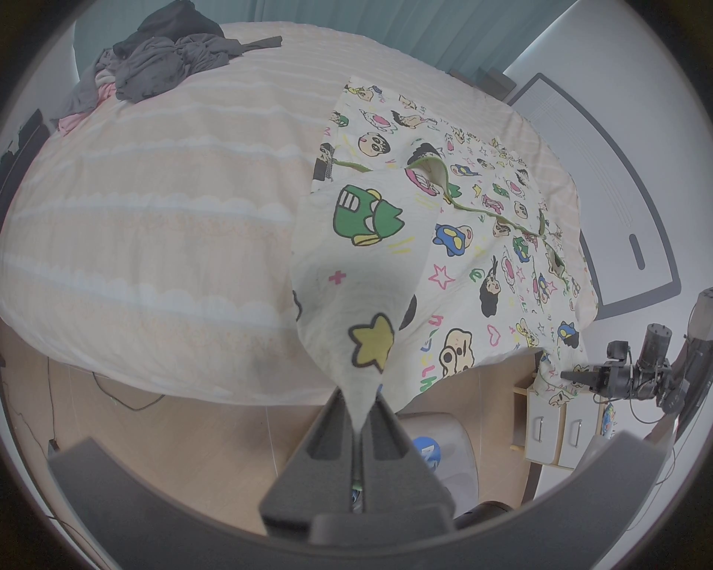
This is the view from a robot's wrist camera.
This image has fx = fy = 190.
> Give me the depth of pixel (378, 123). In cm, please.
Approximately 21.3 cm.
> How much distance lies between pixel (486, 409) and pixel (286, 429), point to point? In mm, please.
Approximately 800 mm.
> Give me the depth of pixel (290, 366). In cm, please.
12.4 cm.
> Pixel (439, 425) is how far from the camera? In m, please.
About 0.335 m from the camera.
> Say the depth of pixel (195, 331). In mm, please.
Somewhere near 102 mm.
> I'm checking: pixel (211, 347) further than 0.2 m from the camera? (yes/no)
No.
